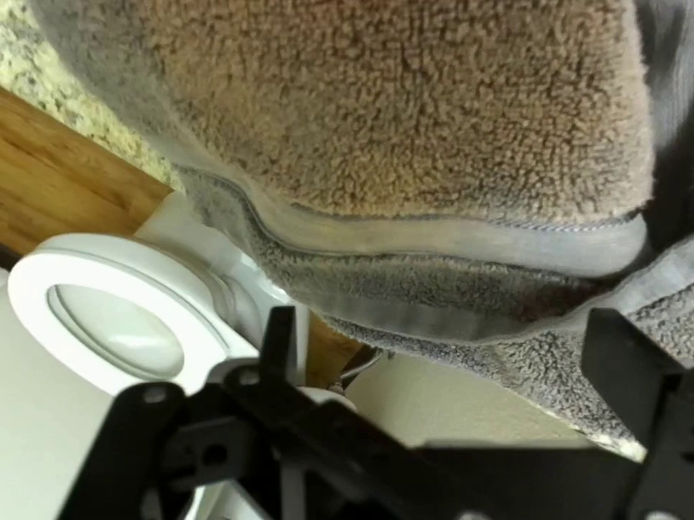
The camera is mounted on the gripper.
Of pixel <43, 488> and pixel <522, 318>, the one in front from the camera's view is pixel <522, 318>.
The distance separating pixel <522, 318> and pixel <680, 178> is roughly 75 millimeters.
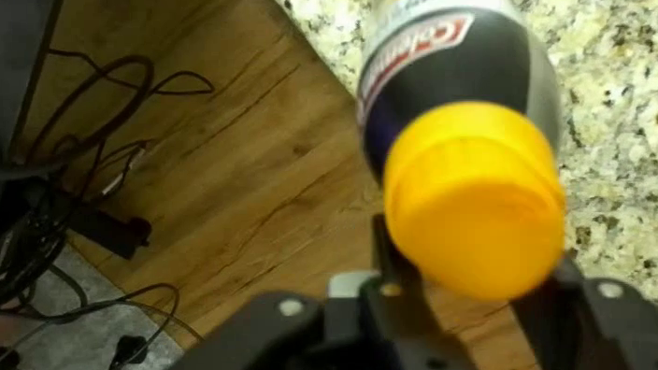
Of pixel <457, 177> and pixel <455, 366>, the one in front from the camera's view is pixel <455, 366>.
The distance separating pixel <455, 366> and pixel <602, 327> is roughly 32 millimeters.
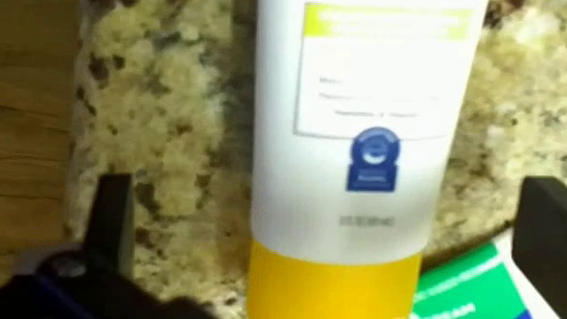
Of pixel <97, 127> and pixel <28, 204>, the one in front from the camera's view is pixel <97, 127>.
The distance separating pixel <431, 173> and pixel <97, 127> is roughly 87 millimeters.
